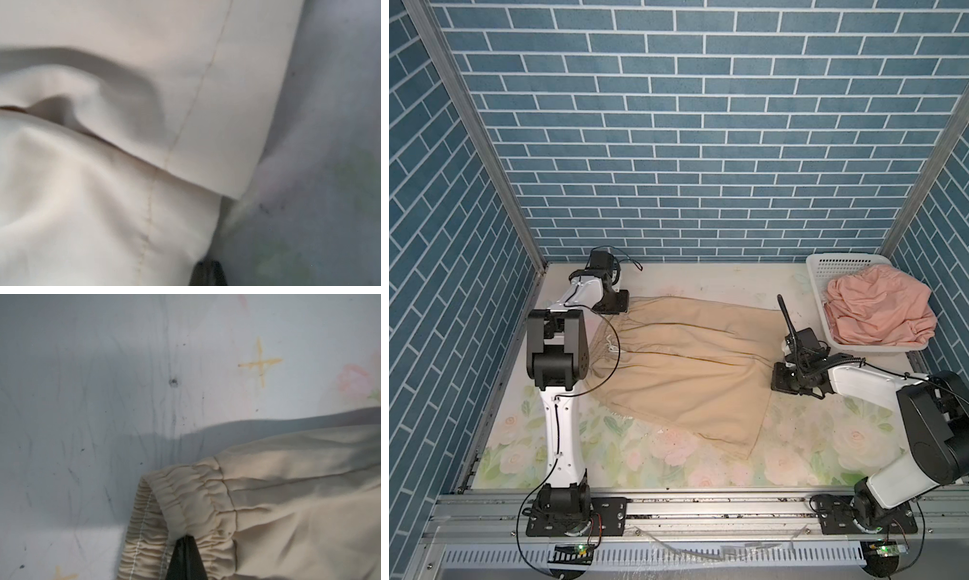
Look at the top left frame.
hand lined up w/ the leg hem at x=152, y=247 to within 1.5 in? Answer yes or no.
Yes
